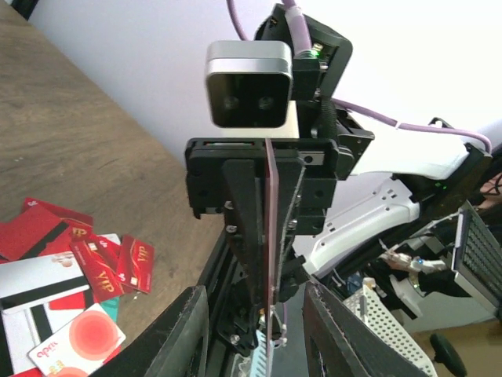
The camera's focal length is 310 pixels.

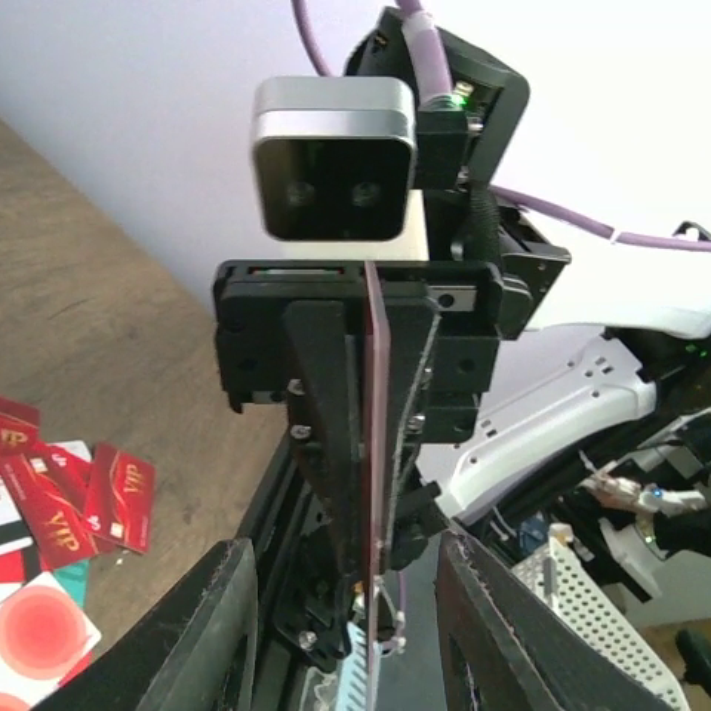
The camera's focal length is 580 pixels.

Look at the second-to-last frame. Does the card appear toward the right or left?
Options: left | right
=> left
